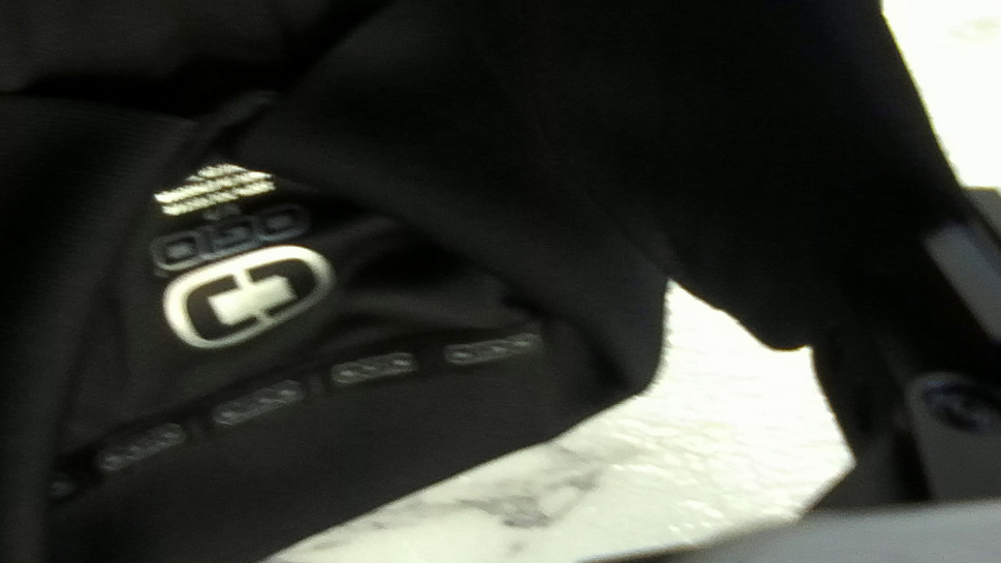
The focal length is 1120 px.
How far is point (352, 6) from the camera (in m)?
0.23
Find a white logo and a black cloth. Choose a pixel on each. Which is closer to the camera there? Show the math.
White logo: at (230, 300), depth ≈ 26.4 cm
Black cloth: at (86, 226), depth ≈ 23.4 cm
Depths: 23.4 < 26.4
Closer to the camera: black cloth
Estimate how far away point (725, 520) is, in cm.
33.8
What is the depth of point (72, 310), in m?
0.24
